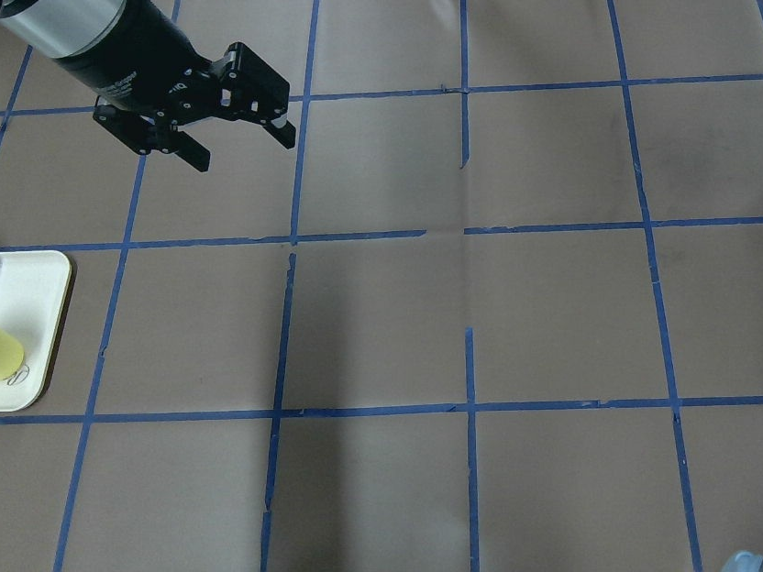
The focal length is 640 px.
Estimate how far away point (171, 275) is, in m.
0.880
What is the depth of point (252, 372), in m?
0.821
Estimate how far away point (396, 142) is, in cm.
95.1
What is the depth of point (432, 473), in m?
0.757
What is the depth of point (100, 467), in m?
0.778
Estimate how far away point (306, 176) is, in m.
0.936
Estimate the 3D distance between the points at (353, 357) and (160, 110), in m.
0.426
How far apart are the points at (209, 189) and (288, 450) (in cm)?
40.0
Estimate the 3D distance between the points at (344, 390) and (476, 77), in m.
0.507
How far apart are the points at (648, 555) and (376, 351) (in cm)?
39.2
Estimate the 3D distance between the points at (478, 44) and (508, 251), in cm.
36.2
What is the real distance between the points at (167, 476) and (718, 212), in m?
0.782
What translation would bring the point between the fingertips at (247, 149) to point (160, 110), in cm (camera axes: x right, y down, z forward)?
-4.0, -1.9, -8.1
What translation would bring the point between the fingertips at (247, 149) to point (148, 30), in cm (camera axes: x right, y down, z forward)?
-2.1, -6.0, -14.2
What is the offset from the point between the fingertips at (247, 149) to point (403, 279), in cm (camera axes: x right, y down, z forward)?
11.6, 13.3, 29.2
